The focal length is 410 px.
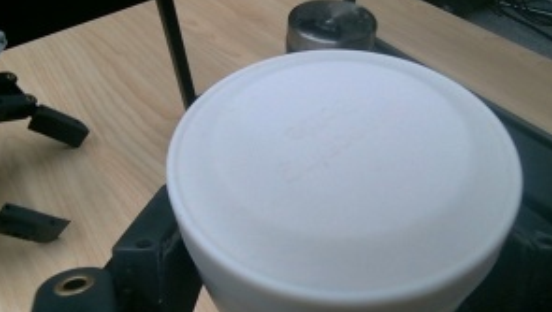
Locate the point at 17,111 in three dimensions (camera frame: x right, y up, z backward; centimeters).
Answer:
(-19.3, 3.3, -30.7)

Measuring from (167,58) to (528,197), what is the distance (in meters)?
0.354

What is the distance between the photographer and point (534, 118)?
0.361 meters

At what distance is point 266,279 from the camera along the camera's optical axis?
1.96 inches

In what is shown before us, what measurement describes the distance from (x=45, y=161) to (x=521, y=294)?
351 millimetres

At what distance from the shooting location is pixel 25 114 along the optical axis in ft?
1.034

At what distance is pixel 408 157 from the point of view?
0.199 feet

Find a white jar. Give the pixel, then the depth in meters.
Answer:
(343, 200), 0.056 meters

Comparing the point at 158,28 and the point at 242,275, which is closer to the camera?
the point at 242,275

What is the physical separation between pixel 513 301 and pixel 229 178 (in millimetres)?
55

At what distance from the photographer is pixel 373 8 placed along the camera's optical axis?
501mm

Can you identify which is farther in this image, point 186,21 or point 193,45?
point 186,21

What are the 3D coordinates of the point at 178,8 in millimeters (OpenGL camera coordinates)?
(-119, 181, -507)

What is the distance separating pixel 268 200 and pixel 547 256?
4.8 cm

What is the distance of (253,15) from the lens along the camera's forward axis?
19.34 inches

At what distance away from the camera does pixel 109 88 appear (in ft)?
1.305

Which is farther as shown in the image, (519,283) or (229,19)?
(229,19)

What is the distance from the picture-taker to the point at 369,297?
0.156ft
